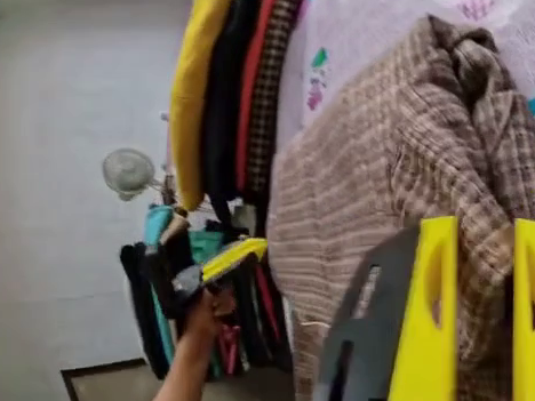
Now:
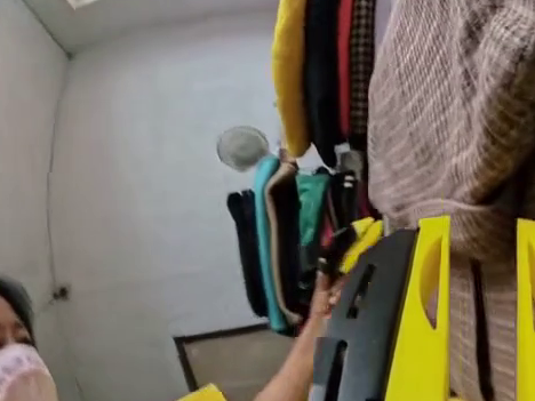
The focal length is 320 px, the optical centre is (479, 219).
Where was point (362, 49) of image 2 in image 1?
[266, 103]
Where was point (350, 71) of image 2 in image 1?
[250, 125]
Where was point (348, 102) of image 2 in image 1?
[245, 157]
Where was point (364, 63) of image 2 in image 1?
[265, 117]
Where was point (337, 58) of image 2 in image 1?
[239, 110]
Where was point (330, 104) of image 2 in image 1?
[228, 162]
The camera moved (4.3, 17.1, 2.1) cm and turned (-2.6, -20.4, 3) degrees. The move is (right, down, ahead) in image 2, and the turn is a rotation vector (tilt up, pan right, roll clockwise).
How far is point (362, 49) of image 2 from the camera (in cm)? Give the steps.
Match in image 1: (266, 103)
Lens distortion: too large to triangulate
Depth by eye ≈ 79.9 cm
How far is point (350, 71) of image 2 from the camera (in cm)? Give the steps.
Match in image 1: (250, 125)
Lens distortion: too large to triangulate
Depth by eye ≈ 81.2 cm
